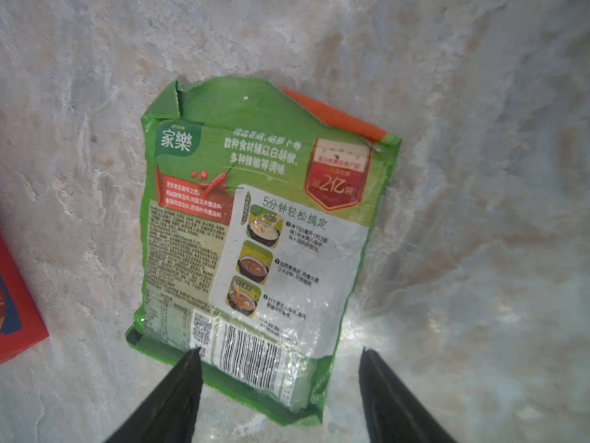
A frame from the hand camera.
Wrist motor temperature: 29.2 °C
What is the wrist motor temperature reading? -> The wrist motor temperature reading is 29.2 °C.
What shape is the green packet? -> The green packet is roughly rectangular.
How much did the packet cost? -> I can't tell from the photo how much the packet cost.
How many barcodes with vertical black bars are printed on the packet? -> There is one barcode with black bars on the packet.
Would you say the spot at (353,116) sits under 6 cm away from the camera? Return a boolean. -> false
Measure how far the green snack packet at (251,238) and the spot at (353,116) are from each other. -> 6.6 cm
